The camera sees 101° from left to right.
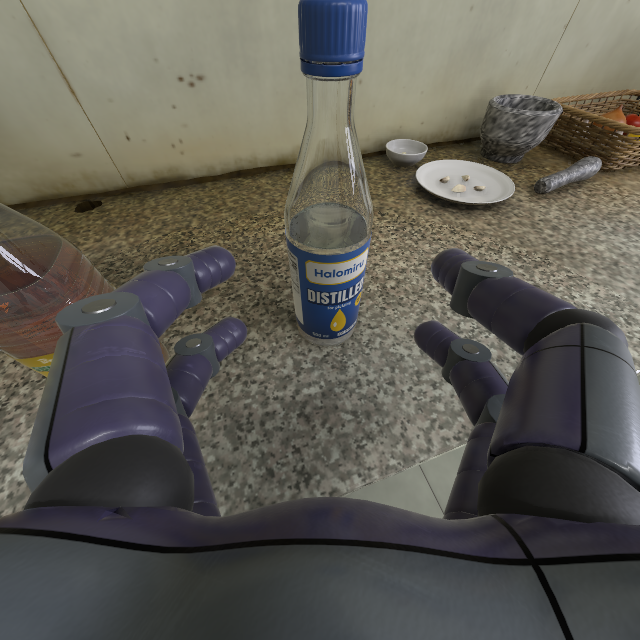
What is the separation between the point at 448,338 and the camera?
0.144m

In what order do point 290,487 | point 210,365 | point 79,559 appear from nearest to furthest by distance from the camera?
point 79,559 → point 210,365 → point 290,487

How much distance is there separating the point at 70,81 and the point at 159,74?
12.0 centimetres

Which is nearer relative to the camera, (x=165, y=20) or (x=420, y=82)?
(x=165, y=20)

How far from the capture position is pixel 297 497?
201 mm

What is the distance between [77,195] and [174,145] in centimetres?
20.1

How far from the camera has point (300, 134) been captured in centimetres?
52.1

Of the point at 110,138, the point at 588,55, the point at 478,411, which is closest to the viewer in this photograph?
the point at 478,411

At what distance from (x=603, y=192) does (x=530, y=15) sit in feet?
1.176

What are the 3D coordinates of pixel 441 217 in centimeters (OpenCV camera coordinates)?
(20.1, -16.9, 43.6)

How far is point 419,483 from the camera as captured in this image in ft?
3.082

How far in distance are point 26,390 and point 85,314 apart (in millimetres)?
289

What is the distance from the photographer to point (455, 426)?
232 mm

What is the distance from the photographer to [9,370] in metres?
0.268

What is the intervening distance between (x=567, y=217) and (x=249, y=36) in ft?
1.895

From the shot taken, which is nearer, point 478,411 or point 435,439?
point 478,411

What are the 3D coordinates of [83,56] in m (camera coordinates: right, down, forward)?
(-0.328, -0.366, 0.366)

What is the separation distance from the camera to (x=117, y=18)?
0.352 metres

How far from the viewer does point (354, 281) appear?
0.213 meters

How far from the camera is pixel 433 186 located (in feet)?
1.594

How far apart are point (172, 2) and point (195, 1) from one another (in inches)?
1.18

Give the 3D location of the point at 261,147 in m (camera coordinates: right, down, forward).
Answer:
(-0.114, -0.338, 0.516)

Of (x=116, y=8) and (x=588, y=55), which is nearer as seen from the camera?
(x=116, y=8)
